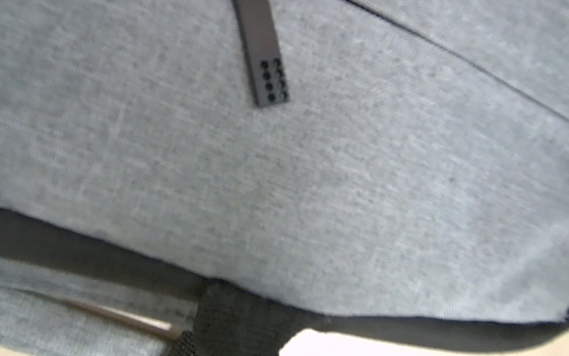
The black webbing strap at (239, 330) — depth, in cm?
It's 8.4 centimetres away.
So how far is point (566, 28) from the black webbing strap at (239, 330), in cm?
I get 14.5 centimetres.
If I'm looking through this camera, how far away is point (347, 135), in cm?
Close to 9.5 centimetres.
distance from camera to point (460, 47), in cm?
Point (460, 47) sits about 10.3 centimetres away.
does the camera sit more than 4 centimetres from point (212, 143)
Yes
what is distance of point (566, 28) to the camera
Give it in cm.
That's 11.6 centimetres.
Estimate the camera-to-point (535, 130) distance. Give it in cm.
The camera is 11.5 centimetres from point (535, 130).
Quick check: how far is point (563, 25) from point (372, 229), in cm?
Best guess: 9.7 centimetres.
